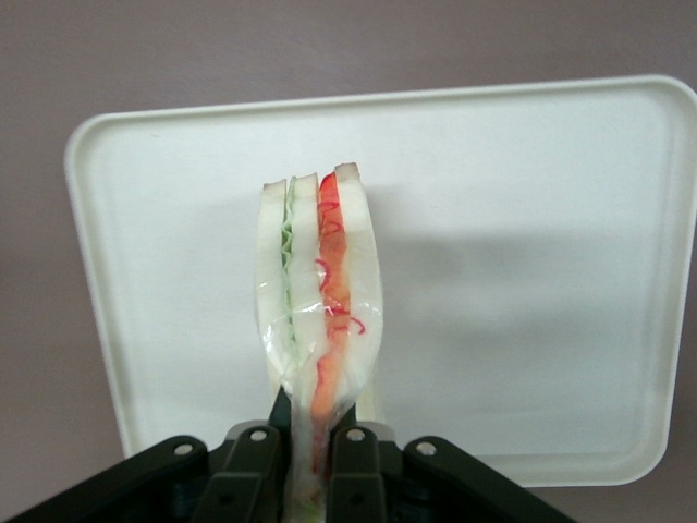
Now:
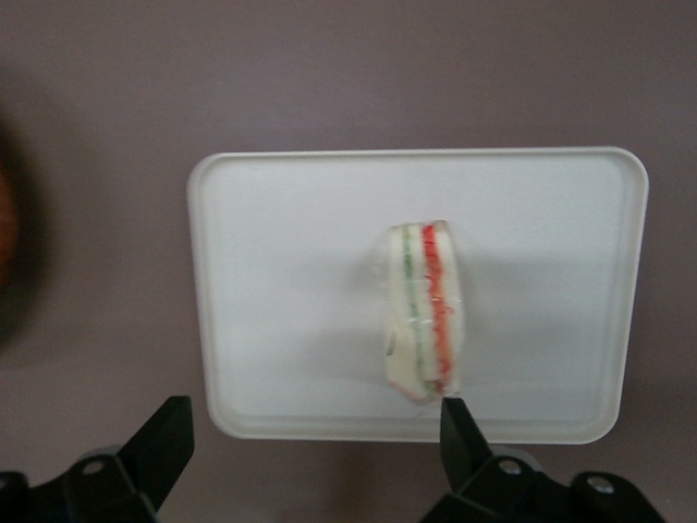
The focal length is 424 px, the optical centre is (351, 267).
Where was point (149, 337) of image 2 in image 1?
[40, 366]
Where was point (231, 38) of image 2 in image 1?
out of view
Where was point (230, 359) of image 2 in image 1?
[147, 390]
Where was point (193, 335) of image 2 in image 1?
[96, 361]
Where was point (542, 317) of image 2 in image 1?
[559, 320]
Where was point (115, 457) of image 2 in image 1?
on the gripper
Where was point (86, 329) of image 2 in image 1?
out of view
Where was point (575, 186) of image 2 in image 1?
[600, 137]
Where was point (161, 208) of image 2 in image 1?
[36, 194]
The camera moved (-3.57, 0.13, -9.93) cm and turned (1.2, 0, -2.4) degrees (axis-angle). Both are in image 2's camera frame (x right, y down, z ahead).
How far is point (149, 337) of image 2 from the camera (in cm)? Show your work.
Same point in image 1: (40, 366)
Lens distortion: small
With the camera's turn undone = (40, 366) rotated by (-1.2, 0, 2.4) degrees = (34, 362)
Parallax in x = 34 - 149 = -115 px
Pixels from centre = 34 - 351 = -317 px
Depth = (focal length × move right - pixels from centre × move ahead) / parallax = (424 × (-3.57) - (-317) × (-9.93)) / (-115) = (-1513.68 - 3147.81) / (-115) = -4661.49 / (-115) = 40.5 cm
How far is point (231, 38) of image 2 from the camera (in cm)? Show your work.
Same point in image 1: out of view, so can't triangulate
Depth ≈ 34.4 cm
